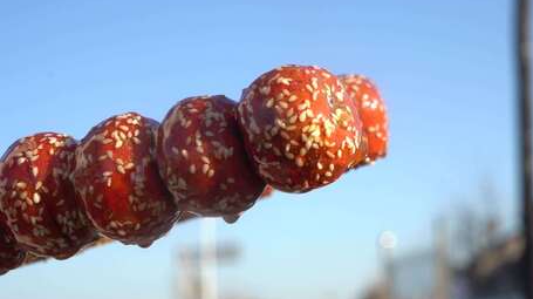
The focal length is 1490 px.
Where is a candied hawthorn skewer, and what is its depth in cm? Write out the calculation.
Location: (124, 181)
Edge pixels: (108, 119), (142, 246)
Size in pixels = √((142 − 108)² + (246 − 119)²) = 131 px
True size ≈ 2.8 cm
Depth = focal length × true size ÷ size in pixels = 1490 × 2.8 ÷ 131 = 31.8 cm
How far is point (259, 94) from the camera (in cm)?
30.0
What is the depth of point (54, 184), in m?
0.323
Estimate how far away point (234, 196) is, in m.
0.314
